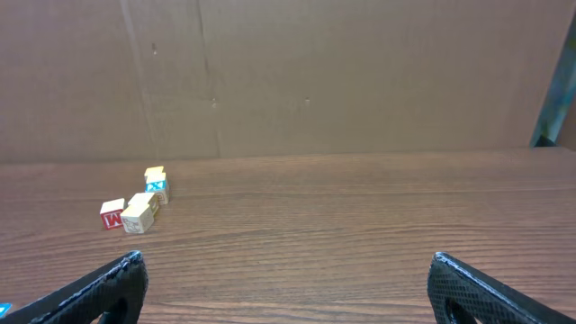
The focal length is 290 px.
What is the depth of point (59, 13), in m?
0.541
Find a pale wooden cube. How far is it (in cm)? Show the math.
Location: (137, 216)
Edges: (137, 204), (137, 232)
Apparent span = 232 − 204 = 28 px
Real span ≈ 3.9 cm
Distance = focal length × real span / apparent span = 290 × 3.9 / 28 = 40.4 cm
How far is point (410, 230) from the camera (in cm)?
38.9
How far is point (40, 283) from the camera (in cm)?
33.9
